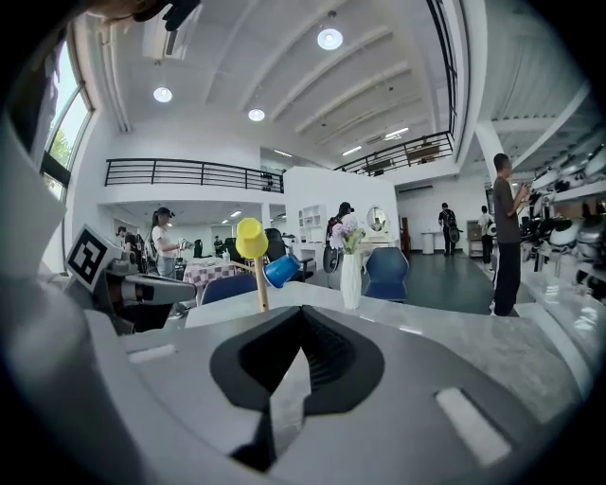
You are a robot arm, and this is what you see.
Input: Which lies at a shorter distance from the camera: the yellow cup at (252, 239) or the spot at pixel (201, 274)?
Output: The yellow cup at (252, 239)
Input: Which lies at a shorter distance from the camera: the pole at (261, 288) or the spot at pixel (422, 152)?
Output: The pole at (261, 288)
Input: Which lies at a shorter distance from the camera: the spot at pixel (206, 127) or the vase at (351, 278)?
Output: The vase at (351, 278)
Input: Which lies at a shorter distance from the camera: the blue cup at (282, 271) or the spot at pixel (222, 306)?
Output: The blue cup at (282, 271)
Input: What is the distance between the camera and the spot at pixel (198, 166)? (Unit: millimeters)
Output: About 3723 mm
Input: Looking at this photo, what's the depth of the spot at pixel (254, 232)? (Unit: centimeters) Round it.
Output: About 26 cm
